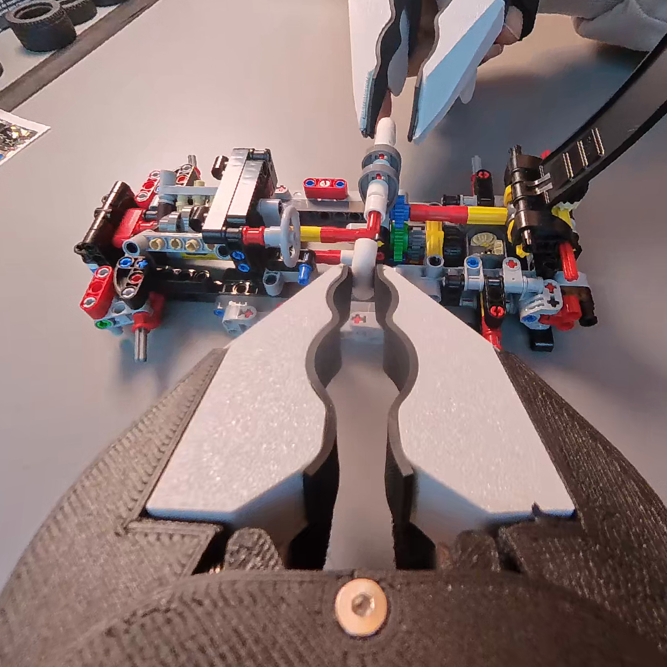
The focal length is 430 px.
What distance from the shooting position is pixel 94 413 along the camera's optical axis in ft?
0.638

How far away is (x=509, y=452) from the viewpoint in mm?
72

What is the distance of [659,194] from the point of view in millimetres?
224

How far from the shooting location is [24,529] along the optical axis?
174 mm

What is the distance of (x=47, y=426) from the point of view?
0.636ft

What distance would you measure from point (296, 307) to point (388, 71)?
15.9 centimetres

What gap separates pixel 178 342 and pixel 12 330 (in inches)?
3.28

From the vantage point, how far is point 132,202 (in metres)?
0.219

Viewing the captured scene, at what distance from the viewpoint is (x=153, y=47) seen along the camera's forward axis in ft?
1.165

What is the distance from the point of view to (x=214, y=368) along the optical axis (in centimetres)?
9.3

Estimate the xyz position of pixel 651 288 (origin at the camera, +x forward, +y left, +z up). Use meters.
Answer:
(0.195, -0.154, 0.022)

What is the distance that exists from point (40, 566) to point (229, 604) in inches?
1.10

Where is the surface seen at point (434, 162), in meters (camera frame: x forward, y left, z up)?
(0.254, -0.064, 0.105)

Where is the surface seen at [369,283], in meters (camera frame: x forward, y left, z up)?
(0.144, -0.013, 0.018)

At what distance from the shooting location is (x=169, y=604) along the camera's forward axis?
54mm
